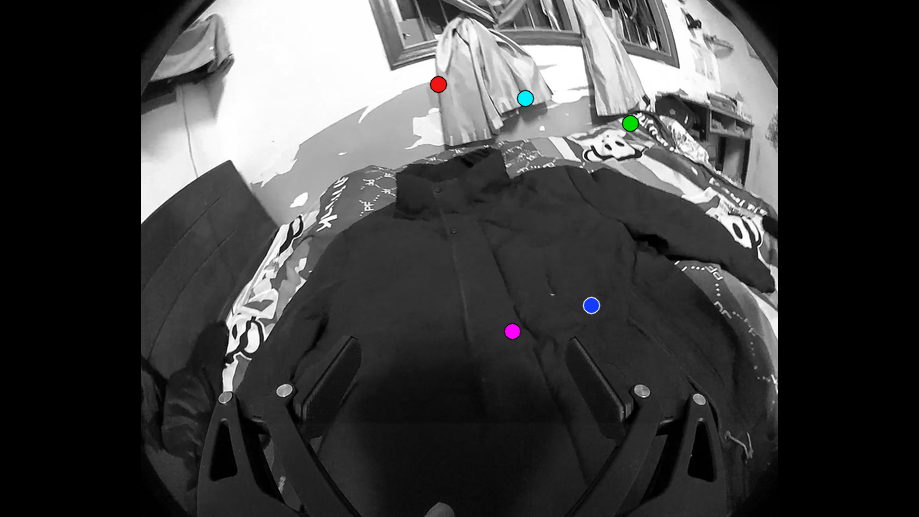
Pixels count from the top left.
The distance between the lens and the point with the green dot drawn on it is 76.5 cm.
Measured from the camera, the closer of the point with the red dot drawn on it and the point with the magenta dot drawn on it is the point with the magenta dot drawn on it.
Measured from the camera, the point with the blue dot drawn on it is 21.7 cm away.
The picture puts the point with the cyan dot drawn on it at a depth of 78.8 cm.
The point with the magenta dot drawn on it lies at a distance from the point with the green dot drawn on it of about 115.0 cm.
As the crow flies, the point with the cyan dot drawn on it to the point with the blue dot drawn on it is 92.7 cm.
